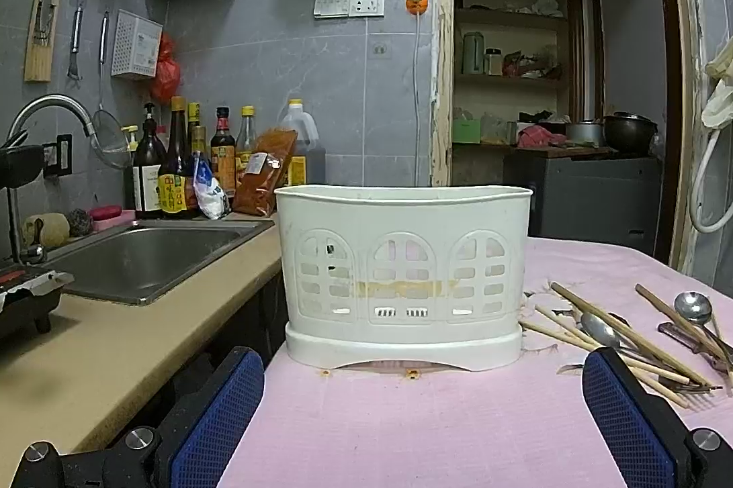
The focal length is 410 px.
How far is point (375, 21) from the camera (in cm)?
88.5
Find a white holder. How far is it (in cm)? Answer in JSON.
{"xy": [404, 274], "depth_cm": 27.6}
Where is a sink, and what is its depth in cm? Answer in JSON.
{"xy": [148, 254], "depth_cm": 71.6}
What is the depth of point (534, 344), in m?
0.326
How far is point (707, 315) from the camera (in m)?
0.336
